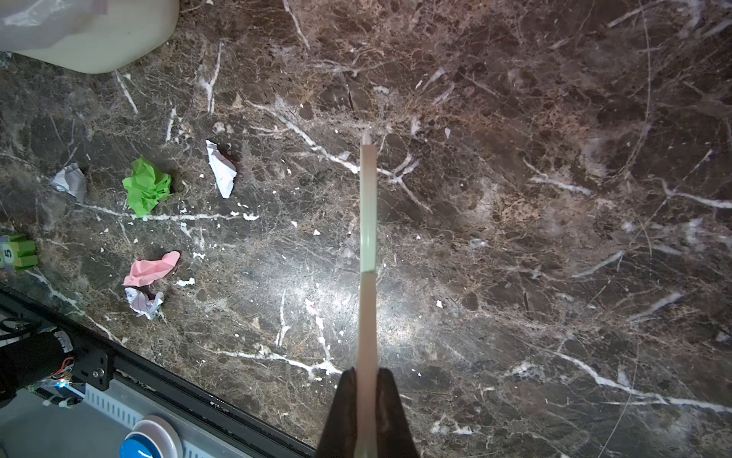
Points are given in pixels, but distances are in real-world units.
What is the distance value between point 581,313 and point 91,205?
613 mm

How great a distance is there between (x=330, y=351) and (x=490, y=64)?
31.6 cm

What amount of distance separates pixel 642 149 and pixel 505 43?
13.6 centimetres

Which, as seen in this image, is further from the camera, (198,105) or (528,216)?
(198,105)

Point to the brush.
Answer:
[367, 221]

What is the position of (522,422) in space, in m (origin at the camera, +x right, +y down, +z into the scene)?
(0.162, 0.174, 0.260)

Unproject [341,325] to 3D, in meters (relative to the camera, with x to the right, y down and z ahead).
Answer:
(-0.024, 0.094, 0.295)

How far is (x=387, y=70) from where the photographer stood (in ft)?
0.805

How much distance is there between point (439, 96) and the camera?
238mm

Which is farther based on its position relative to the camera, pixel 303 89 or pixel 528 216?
pixel 303 89

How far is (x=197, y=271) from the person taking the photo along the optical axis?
13.27 inches

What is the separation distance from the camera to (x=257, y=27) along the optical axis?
0.271 m

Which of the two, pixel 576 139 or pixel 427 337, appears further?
pixel 427 337

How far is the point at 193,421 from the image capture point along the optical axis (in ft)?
1.234

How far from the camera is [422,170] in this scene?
0.250m

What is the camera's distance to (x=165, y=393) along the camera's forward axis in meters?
0.383

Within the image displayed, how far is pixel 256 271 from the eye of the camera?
12.38 inches

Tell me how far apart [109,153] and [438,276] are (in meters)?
0.450
